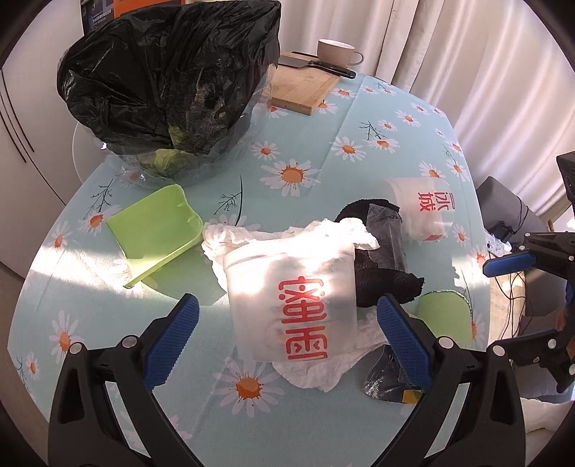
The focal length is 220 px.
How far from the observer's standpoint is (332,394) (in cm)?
14.0

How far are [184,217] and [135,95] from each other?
0.112 metres

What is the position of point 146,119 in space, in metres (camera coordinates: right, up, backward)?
(-0.101, 0.083, -0.120)

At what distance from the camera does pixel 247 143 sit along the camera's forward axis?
0.271m

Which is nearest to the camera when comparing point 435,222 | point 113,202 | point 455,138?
point 435,222

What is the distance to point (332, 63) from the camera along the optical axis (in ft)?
1.490

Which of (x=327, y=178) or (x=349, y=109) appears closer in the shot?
(x=327, y=178)

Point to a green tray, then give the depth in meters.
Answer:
(154, 230), 0.179 meters

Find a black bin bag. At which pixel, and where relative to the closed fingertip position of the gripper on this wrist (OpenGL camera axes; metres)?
(172, 72), offset (-0.075, 0.142, 0.028)

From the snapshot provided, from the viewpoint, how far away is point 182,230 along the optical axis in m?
0.179

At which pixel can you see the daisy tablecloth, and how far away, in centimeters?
[323, 144], 28.8 centimeters

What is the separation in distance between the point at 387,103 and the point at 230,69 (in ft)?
1.435

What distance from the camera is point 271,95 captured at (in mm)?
320

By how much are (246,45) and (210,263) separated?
0.597 ft

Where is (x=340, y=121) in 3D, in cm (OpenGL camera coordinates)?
(8.9, 18.5, -32.7)

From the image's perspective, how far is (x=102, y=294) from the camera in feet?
0.508

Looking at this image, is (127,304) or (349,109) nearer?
(127,304)

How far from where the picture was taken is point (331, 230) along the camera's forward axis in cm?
11.9

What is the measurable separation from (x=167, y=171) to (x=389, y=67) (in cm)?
93.7

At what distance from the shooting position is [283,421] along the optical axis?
12.6 centimetres
